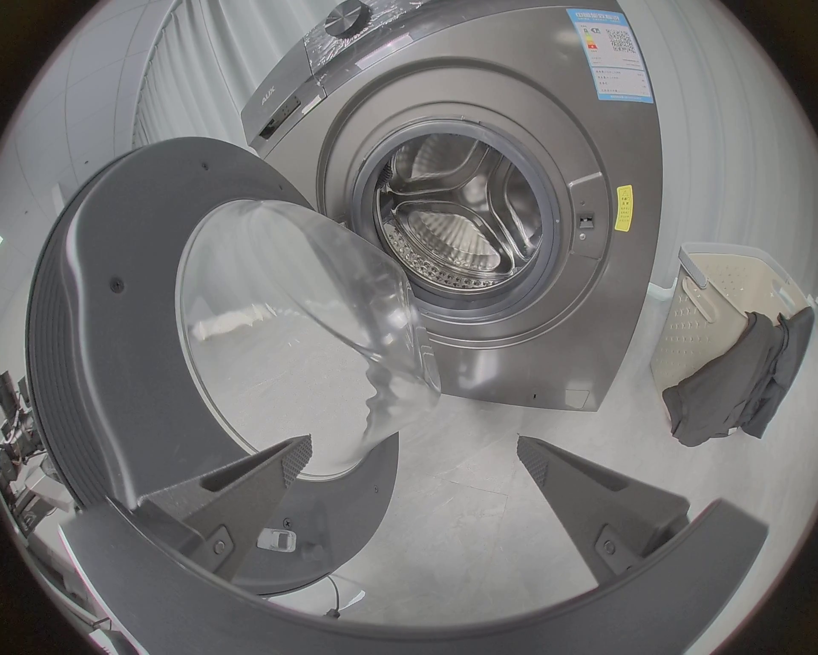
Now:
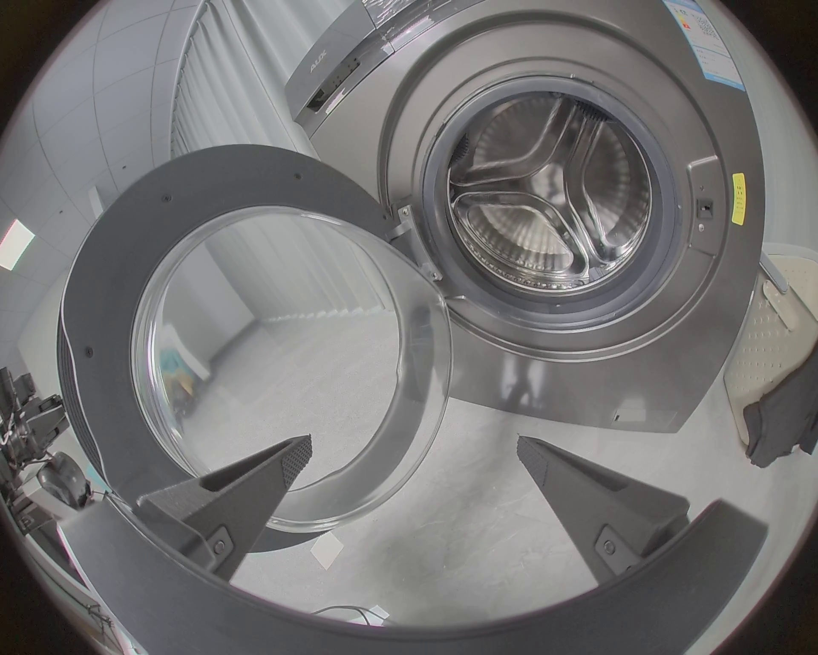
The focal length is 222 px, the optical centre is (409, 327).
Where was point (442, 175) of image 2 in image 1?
[370, 194]
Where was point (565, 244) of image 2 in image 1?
[492, 247]
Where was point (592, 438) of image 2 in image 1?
[518, 415]
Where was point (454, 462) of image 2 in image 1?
[399, 439]
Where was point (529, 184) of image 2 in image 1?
[461, 194]
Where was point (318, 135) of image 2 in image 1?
[269, 157]
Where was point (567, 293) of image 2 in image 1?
[477, 291]
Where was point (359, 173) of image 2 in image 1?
[305, 192]
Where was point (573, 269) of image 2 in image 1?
[500, 268]
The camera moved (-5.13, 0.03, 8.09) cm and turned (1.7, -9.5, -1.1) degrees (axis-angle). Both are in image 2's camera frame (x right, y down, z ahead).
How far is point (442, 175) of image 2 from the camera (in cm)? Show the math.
Same point in image 1: (370, 194)
Lens distortion: too large to triangulate
Estimated depth ≈ 25.4 cm
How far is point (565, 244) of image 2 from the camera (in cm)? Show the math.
Same point in image 1: (492, 247)
Lens distortion: too large to triangulate
Estimated depth ≈ 44.6 cm
